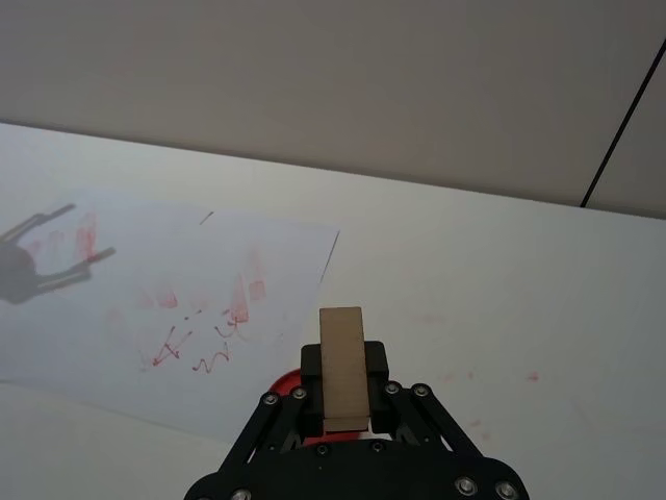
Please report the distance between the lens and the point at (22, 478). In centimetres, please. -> Depth: 23.6 centimetres.
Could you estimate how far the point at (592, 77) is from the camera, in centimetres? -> It's 36.4 centimetres away.
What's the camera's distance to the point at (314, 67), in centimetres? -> Approximately 39.1 centimetres.
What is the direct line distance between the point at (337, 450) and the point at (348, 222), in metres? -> Around 0.296 metres.
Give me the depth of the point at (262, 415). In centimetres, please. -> It's 13.5 centimetres away.
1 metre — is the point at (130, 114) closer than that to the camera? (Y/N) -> Y.
